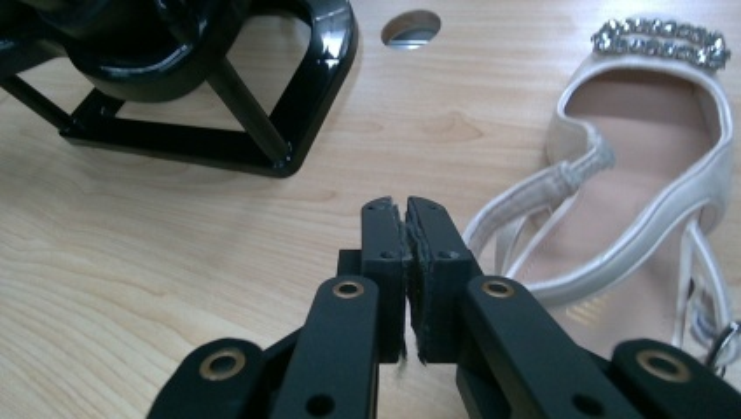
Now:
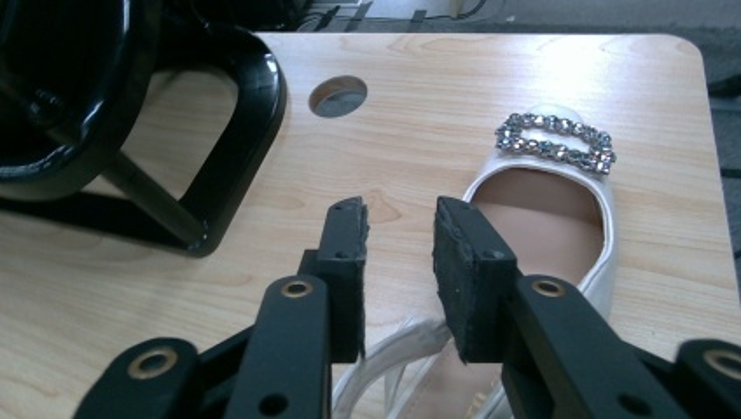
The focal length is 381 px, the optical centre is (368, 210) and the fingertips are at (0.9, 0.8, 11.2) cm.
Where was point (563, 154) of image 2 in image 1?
[672, 50]
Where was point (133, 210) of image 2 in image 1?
[219, 136]
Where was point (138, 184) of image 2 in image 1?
[238, 93]
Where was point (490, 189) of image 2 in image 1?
[587, 93]
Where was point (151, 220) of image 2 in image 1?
[242, 134]
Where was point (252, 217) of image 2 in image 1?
[332, 141]
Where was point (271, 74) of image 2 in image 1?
[342, 12]
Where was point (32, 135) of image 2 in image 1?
[154, 37]
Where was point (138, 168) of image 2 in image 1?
[239, 78]
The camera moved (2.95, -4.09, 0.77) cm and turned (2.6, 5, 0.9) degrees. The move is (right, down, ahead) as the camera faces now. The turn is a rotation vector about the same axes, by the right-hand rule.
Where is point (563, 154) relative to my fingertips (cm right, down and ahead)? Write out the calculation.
Same point in image 1: (672, 50)
Lens distortion: small
Corrected for the turn = (672, 50) rotated by (-2.6, -5, -0.9) degrees = (614, 75)
Disparity in y = 75 − 154 = -79 px
Pixels from centre = 75 − 210 = -135 px
Depth = (focal length × move down − pixels from centre × move ahead) ÷ disparity = (381 × (-4.09) − (-135) × 0.77) ÷ (-79) = (-1558.29 − (-103.95)) ÷ (-79) = -1454.34 ÷ (-79) = 18.4 cm
Right of the camera = (x − centre x) × depth ÷ focal length = (563 − 368) × 18.4 ÷ 381 = 9.4 cm
Down from the camera = (y − centre y) × depth ÷ focal length = (154 − 210) × 18.4 ÷ 381 = -2.7 cm
From the fingertips = (right, down, depth) − fingertips = (9.4, -2.7, 18.4) − (0.9, 0.8, 11.2) = (8.5, -3.5, 7.2) cm
Between the fingers? no
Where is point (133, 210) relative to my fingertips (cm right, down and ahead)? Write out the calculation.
Same point in image 1: (219, 136)
Lens distortion: small
Corrected for the turn = (219, 136) rotated by (-2.6, -5, -0.9) degrees = (179, 154)
Disparity in y = 154 − 210 = -56 px
Pixels from centre = 154 − 210 = -56 px
Depth = (focal length × move down − pixels from centre × move ahead) ÷ disparity = (381 × (-4.09) − (-56) × 0.77) ÷ (-56) = (-1558.29 − (-43.12)) ÷ (-56) = -1515.17 ÷ (-56) = 27.1 cm
Right of the camera ≈ -16.9 cm
Down from the camera ≈ 0.0 cm
From the fingertips = (right, down, depth) − fingertips = (-16.9, 0.0, 27.1) − (0.9, 0.8, 11.2) = (-17.8, -0.8, 15.9) cm
Between the fingers? no
